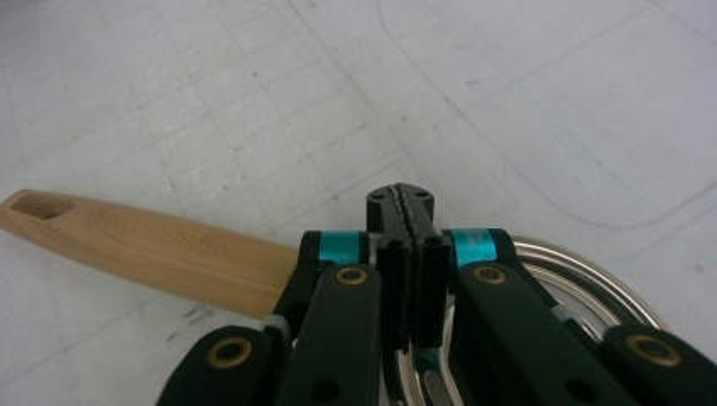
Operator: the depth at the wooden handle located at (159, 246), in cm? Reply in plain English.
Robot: From the viewpoint of this photo, the wooden handle located at (159, 246) is 11.1 centimeters away.
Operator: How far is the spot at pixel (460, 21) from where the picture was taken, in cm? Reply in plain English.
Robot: In camera coordinates, the spot at pixel (460, 21) has a depth of 15.5 centimeters.
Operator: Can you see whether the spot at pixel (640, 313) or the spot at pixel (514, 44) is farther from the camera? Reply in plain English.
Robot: Given the spot at pixel (640, 313) and the spot at pixel (514, 44), the farther one from the lens is the spot at pixel (514, 44).
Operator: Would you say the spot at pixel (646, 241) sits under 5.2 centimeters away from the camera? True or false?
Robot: false
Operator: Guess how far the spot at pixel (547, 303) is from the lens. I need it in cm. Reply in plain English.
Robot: The spot at pixel (547, 303) is at a depth of 6.7 centimeters.
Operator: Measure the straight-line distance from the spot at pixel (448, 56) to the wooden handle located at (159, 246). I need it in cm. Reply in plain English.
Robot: Measured in 3D, the distance from the spot at pixel (448, 56) to the wooden handle located at (159, 246) is 12.5 centimeters.
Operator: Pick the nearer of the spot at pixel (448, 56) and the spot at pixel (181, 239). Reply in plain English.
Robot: Between the spot at pixel (448, 56) and the spot at pixel (181, 239), the one that comes first in depth is the spot at pixel (181, 239).
